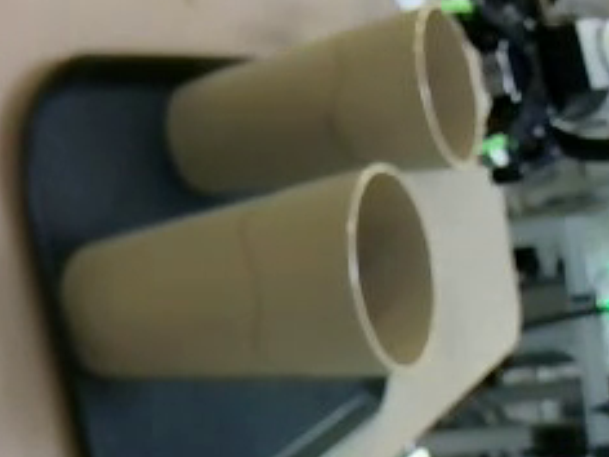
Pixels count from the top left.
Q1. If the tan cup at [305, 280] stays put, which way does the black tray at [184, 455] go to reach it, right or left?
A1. right

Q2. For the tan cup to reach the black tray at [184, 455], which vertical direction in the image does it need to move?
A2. down

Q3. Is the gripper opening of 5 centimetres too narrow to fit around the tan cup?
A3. yes

